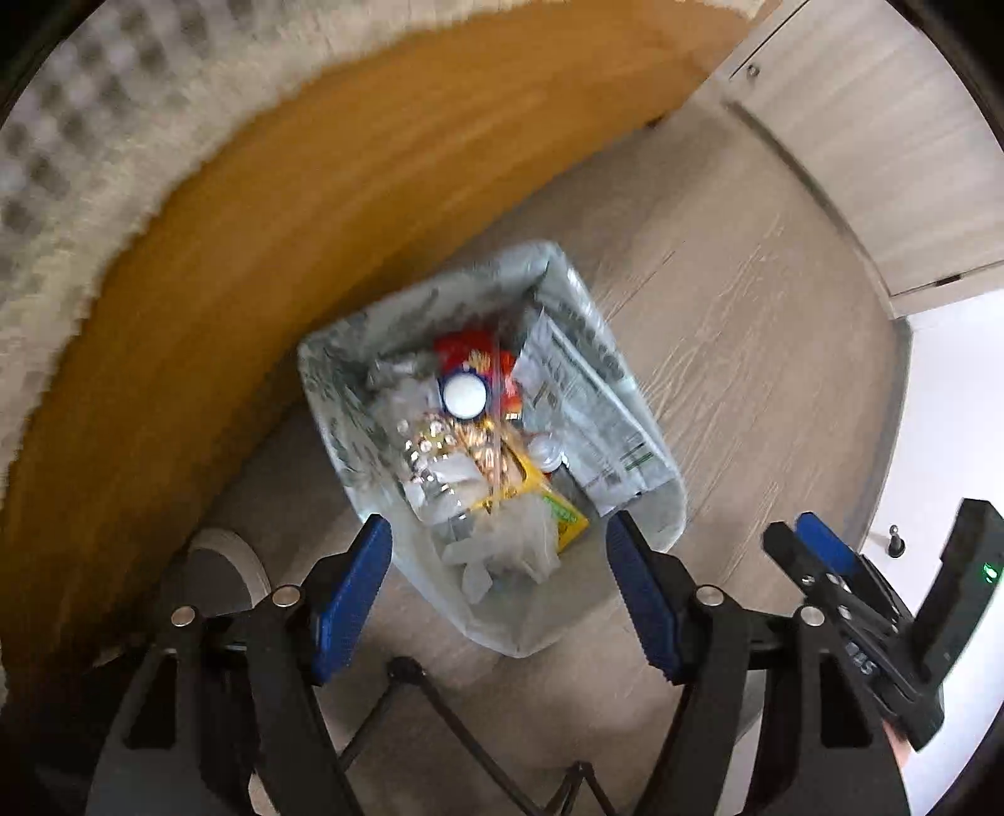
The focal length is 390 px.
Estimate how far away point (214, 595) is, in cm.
33.7
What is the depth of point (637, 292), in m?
0.497
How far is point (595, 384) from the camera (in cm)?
33.2
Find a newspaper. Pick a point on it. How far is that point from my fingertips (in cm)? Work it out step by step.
Where the fingertips would meet: pixel (495, 525), depth ≈ 13.1 cm
Newspaper: pixel (612, 454), depth ≈ 35.3 cm
Forward = object depth − fingertip depth = 35.3 − 13.1 = 22.2 cm
Right of the fingertips ≈ 10.8 cm
Down from the fingertips ≈ -0.6 cm
Distance = √(forward² + right² + down²) = √(22.2² + 10.8² + (-0.6)²) = 24.7 cm
